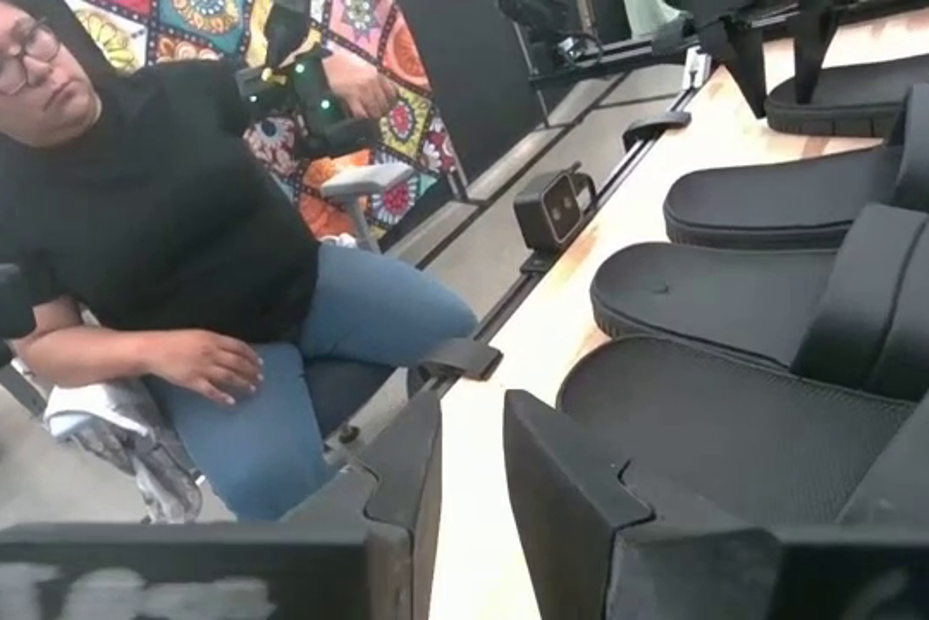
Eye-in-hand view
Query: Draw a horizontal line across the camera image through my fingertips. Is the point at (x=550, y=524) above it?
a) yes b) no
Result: b)
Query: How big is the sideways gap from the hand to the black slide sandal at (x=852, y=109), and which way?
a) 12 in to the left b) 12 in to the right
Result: b)
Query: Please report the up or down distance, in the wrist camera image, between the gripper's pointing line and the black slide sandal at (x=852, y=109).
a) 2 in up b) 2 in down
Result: a)
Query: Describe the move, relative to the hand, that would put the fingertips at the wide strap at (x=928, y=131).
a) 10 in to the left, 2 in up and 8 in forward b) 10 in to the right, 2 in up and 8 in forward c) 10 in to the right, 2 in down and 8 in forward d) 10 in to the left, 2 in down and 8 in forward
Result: b)
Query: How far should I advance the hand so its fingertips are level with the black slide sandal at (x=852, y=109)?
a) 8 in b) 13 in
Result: b)
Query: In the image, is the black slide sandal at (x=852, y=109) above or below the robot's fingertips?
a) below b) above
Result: b)
